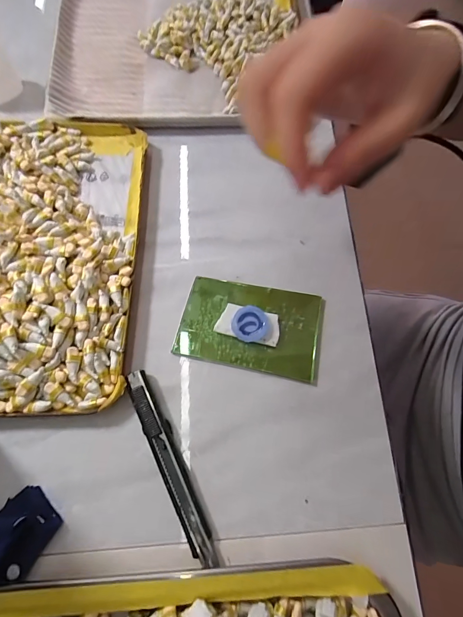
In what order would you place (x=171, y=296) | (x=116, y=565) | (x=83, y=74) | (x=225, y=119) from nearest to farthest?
(x=116, y=565), (x=171, y=296), (x=225, y=119), (x=83, y=74)

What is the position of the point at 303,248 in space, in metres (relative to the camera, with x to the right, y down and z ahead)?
(0.061, -0.049, 0.276)

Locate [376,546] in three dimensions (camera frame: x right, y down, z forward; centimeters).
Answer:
(9.5, 15.6, 20.0)

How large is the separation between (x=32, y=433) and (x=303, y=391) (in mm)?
191

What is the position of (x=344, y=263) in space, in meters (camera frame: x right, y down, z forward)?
(0.093, -0.036, 0.266)

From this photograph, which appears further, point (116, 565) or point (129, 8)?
point (129, 8)

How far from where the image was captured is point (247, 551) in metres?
0.20

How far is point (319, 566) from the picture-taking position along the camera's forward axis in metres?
0.18

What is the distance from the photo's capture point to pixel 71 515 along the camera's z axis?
20.8cm

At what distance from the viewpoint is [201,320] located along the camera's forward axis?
0.25 m

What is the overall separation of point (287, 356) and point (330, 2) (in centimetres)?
177.5

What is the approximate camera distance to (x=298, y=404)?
23.3cm

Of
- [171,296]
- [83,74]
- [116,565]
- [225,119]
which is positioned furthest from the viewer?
[83,74]

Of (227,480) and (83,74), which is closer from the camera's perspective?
(227,480)

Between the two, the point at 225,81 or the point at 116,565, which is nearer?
the point at 116,565

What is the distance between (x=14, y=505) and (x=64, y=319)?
0.395ft

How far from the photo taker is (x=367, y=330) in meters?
0.25

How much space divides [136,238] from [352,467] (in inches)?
9.25

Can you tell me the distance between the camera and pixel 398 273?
117.8 centimetres

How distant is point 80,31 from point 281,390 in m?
0.41

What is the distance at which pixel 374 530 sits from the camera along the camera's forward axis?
203 millimetres

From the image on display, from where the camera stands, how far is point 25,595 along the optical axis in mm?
177

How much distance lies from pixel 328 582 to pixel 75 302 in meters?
0.24
